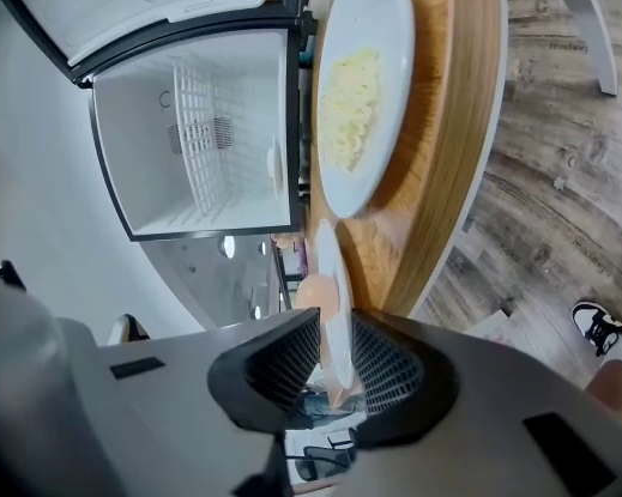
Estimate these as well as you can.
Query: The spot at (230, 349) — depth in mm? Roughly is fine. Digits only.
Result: 66
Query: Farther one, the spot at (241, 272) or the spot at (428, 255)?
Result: spot at (241, 272)
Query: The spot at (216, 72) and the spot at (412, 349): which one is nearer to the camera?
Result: spot at (412, 349)
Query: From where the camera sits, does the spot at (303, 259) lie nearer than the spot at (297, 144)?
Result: no
